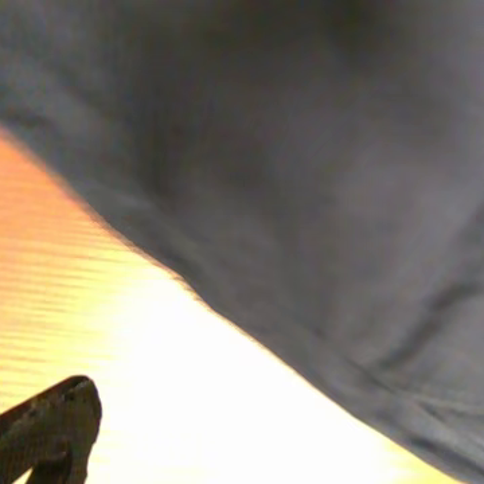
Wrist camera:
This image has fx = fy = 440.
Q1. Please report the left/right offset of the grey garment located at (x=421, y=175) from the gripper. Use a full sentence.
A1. Lining my fingers up with the grey garment takes a sideways move of 6 centimeters right.

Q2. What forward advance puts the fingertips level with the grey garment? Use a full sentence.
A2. Along where the gripper points, the separation between its tips and the grey garment is 13 centimeters.

